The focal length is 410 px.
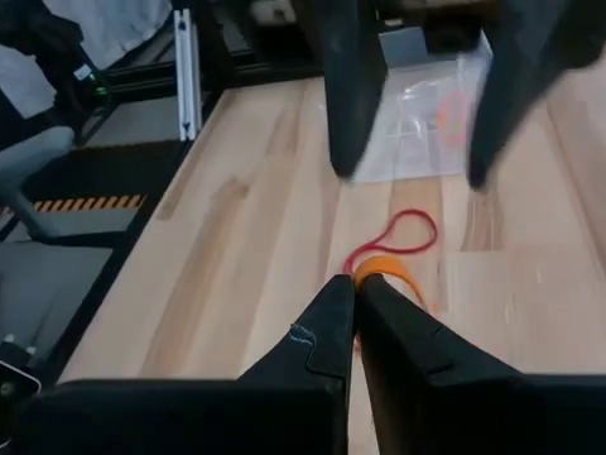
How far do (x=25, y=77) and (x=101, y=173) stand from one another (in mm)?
692

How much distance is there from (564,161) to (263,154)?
279 millimetres

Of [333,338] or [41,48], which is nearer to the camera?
[333,338]

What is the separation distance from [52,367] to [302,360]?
1.039ft

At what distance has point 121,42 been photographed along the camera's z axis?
3078 mm

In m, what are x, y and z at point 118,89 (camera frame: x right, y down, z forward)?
(-0.273, -0.205, 0.619)

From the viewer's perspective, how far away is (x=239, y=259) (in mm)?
340

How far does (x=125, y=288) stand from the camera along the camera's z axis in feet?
1.151

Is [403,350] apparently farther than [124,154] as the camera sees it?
No

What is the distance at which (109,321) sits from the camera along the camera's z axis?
33.0 centimetres

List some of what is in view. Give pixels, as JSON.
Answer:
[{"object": "orange band", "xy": [383, 267]}]

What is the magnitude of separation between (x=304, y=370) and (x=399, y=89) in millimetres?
438

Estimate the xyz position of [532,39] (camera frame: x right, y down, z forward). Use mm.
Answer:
(62, -51, 107)

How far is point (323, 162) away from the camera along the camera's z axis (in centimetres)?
39.9

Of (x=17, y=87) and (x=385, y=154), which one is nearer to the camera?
(x=385, y=154)

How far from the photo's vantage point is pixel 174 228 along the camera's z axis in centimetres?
38.9

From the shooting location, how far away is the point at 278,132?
457 mm

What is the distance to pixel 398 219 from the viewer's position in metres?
0.326
